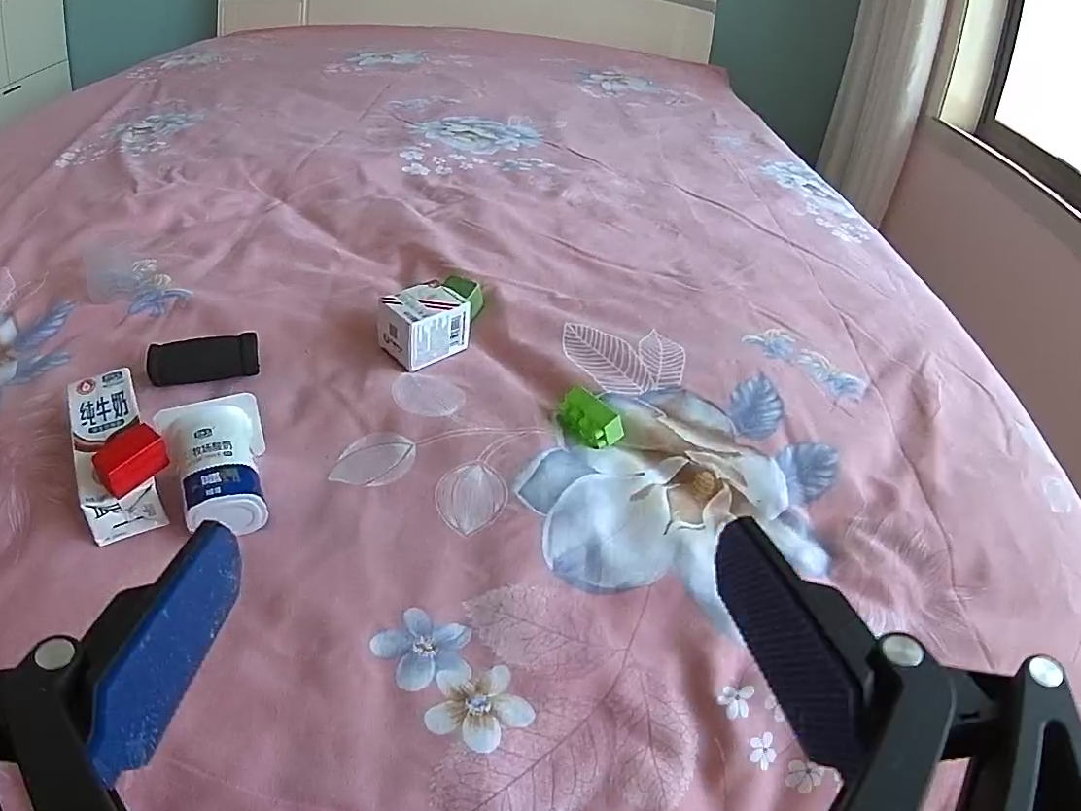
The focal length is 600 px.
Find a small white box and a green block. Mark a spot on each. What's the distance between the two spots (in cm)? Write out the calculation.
Small white box: at (425, 329), depth ≈ 43.6 cm
Green block: at (590, 419), depth ≈ 39.7 cm
Offset in the image plane ≈ 13.1 cm
Depth offset = 43.6 - 39.7 = 3.9 cm
Straight-line distance = √(offset in the image plane² + depth offset²) = √(13.1² + 3.9²) = 13.7 cm
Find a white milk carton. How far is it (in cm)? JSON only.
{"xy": [98, 410], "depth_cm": 33.2}
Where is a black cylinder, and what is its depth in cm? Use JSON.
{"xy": [203, 358], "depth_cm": 40.5}
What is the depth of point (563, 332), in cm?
49.3
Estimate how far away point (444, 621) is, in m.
0.282
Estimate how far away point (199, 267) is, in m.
0.537
